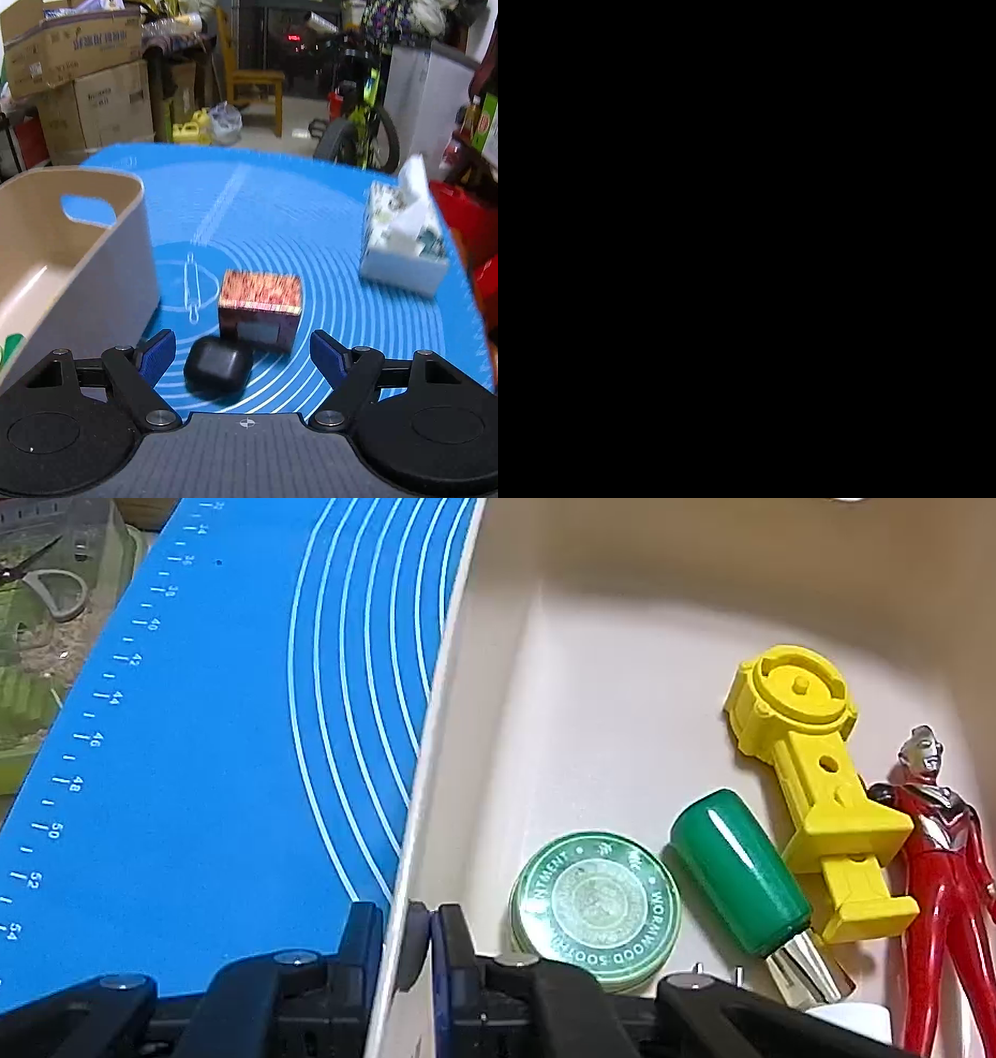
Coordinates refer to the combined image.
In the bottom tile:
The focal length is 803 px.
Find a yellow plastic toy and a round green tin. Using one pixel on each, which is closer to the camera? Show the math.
Yellow plastic toy: pixel (817, 770), depth ≈ 23.7 cm
Round green tin: pixel (593, 908), depth ≈ 21.5 cm
Comparison: 21.5 < 23.7
Answer: round green tin
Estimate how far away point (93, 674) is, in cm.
29.7
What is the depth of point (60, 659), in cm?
70.3
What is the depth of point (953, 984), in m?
0.208
